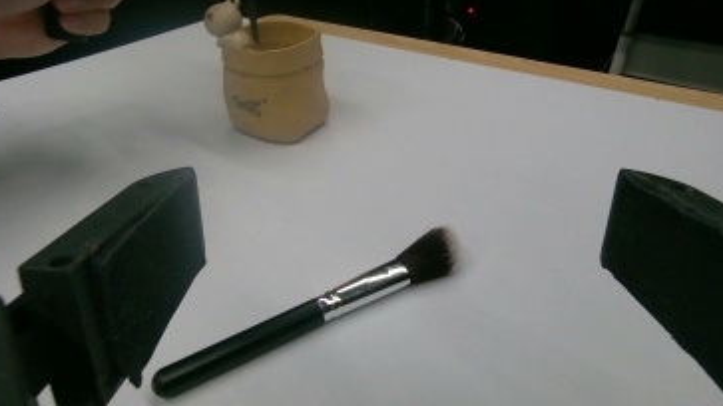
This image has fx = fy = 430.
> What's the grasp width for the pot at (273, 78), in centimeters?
About 7.9 centimeters.
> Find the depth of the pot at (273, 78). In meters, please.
Maybe 0.310 meters.
